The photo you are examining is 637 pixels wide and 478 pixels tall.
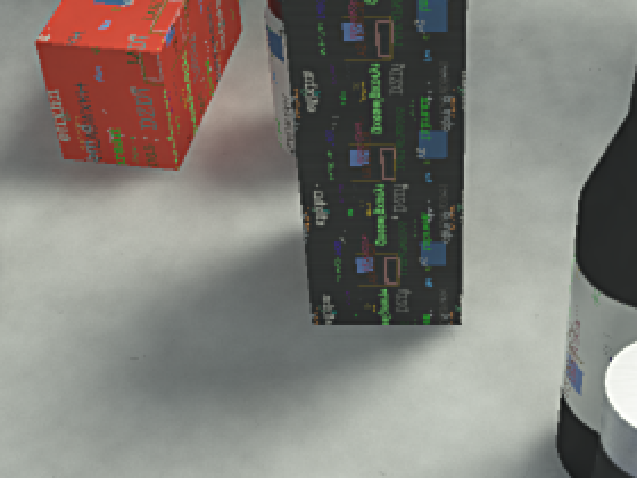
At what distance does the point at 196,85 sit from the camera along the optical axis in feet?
2.443

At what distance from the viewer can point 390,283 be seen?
24.38 inches

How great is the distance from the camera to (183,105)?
0.725 m

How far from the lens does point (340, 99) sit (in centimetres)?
54.9

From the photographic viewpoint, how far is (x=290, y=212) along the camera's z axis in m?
0.701

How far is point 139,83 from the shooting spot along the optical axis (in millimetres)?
694

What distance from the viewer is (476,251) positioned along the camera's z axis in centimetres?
67.2

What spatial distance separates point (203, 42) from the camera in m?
0.748
